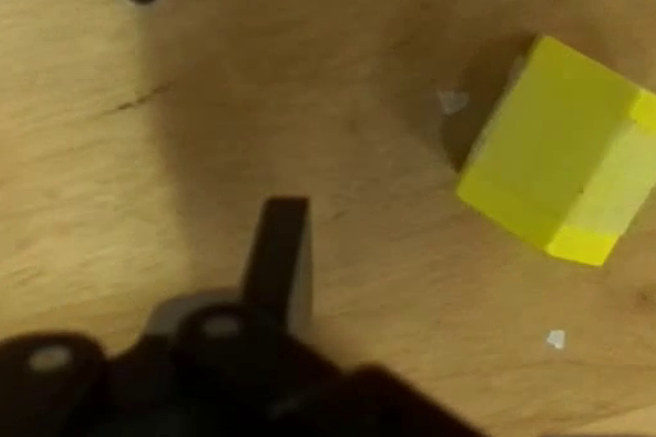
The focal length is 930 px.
How wide do my fingers need to spread to hold the yellow block? Report lengths in millimeters. Digits only. -> 38
